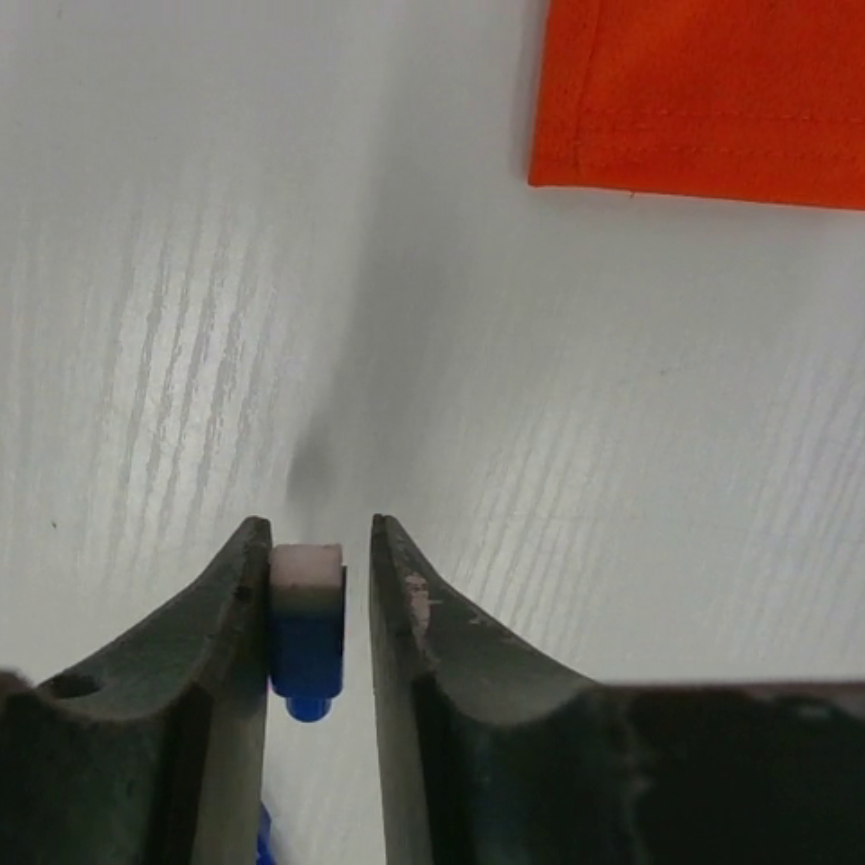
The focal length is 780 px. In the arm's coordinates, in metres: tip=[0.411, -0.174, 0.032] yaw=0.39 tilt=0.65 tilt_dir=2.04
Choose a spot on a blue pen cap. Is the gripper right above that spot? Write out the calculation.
Blue pen cap: at (309, 638)
Where the gripper would land: (321, 531)
Offset right in the image ~ 0.000 m
Offset up in the image ~ -0.012 m
Image right, in the arm's axes = (cos(yaw), sin(yaw)) = (cos(0.39), sin(0.39)) = (0.925, 0.380)
Image up, in the arm's axes = (-sin(yaw), cos(yaw)) = (-0.380, 0.925)
Move = offset right * image right + offset up * image up = 0.000 * (0.925, 0.380) + (-0.012) * (-0.380, 0.925) = (0.005, -0.011) m
Target = tip + move = (0.411, -0.174) + (0.005, -0.011) = (0.416, -0.185) m
Distance to move = sqrt(0.005**2 + (-0.011)**2) = 0.012 m
Lined up (within 0.02 m)? 0.012 < 0.02, so yes
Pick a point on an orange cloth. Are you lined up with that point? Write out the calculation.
Orange cloth: at (817, 92)
Where the gripper would land: (321, 531)
Offset right in the image ~ 0.087 m
Offset up in the image ~ 0.079 m
Image right, in the arm's axes = (cos(yaw), sin(yaw)) = (cos(0.39), sin(0.39)) = (0.925, 0.380)
Image up, in the arm's axes = (-sin(yaw), cos(yaw)) = (-0.380, 0.925)
Move = offset right * image right + offset up * image up = 0.087 * (0.925, 0.380) + 0.079 * (-0.380, 0.925) = (0.050, 0.106) m
Target = tip + move = (0.411, -0.174) + (0.050, 0.106) = (0.461, -0.068) m
Distance to move = sqrt(0.050**2 + 0.106**2) = 0.117 m
Lined up (within 0.02 m)? 0.117 >= 0.02, so no
